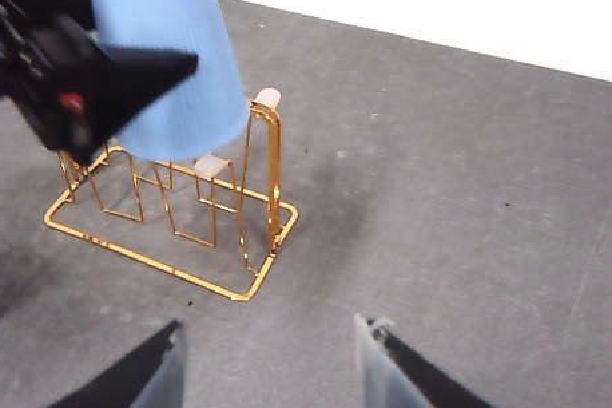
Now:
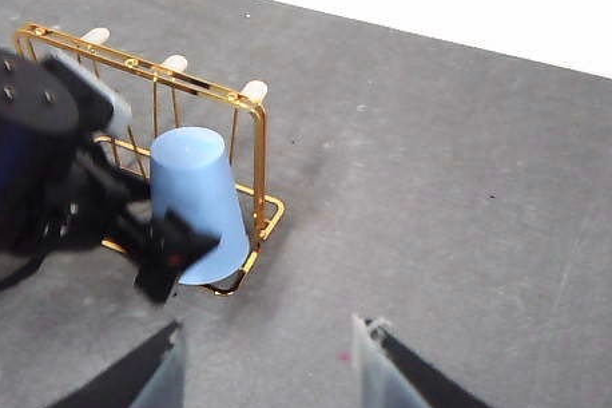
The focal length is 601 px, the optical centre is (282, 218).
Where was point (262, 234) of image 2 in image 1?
[277, 240]
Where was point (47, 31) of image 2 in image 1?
hidden
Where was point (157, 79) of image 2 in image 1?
hidden
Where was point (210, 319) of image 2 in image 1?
[225, 327]
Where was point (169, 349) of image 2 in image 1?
on the gripper
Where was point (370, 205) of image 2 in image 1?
[384, 213]
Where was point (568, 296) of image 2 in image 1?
[585, 304]
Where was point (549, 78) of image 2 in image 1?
[564, 85]
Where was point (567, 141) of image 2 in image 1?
[582, 148]
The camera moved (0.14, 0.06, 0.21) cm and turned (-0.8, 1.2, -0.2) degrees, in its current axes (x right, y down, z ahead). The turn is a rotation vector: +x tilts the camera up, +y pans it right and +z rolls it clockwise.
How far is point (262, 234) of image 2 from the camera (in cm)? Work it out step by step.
In image 1: (277, 240)
Lens distortion: small
With the camera's turn undone = (277, 240) rotated by (0.8, -1.2, 0.2) degrees = (264, 232)
Disparity in x = 264 - 262 = 2 px, too small to triangulate
Depth ~ 56.5 cm
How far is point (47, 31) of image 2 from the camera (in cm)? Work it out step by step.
In image 1: hidden, so can't triangulate
Depth ~ 49.4 cm
